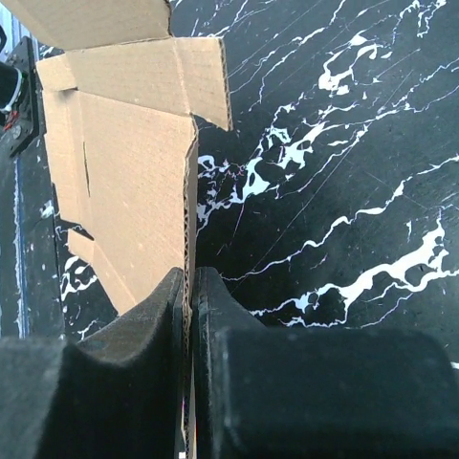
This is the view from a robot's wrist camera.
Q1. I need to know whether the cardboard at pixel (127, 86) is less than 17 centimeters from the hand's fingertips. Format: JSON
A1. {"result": true}

